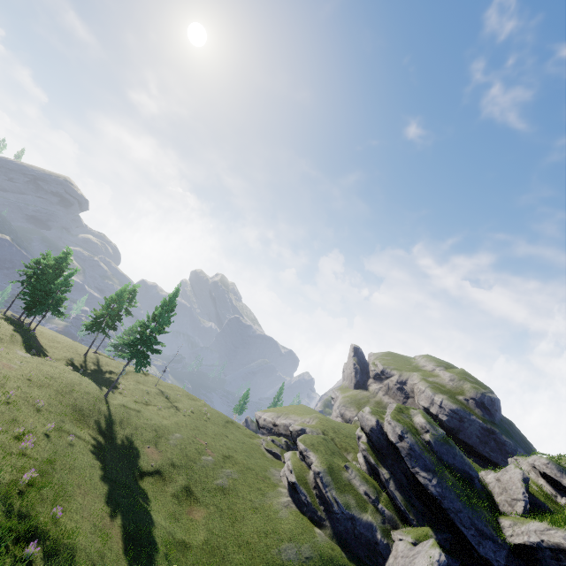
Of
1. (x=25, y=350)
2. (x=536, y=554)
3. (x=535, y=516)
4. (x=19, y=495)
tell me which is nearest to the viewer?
(x=19, y=495)

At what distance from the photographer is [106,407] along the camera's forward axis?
102ft

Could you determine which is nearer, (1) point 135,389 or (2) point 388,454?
(2) point 388,454

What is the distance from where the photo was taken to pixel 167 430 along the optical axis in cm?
3447

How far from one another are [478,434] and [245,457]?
40284mm

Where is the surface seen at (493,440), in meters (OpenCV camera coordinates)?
(36.03, 26.97, 48.34)

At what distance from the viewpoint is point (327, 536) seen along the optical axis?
28.5 meters

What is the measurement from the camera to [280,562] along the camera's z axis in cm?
2430

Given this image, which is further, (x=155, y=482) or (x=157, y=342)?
(x=157, y=342)

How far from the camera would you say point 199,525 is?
2462 centimetres

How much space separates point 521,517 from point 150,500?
34151mm

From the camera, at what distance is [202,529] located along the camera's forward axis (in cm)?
2434

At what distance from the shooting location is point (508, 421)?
58.4m

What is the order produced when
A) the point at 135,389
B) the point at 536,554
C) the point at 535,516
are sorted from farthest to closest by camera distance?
the point at 135,389, the point at 535,516, the point at 536,554

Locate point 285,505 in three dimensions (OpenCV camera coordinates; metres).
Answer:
(0.24, 24.27, 30.88)

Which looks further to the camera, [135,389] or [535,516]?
[135,389]

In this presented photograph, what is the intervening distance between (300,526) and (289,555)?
3.34 m

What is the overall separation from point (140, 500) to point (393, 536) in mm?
24487

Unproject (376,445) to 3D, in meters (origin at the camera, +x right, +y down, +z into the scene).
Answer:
(11.90, 20.70, 36.09)

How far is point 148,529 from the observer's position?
19.9 meters

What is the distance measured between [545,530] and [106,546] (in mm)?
33808

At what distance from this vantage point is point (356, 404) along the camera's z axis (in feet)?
208

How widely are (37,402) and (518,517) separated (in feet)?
147
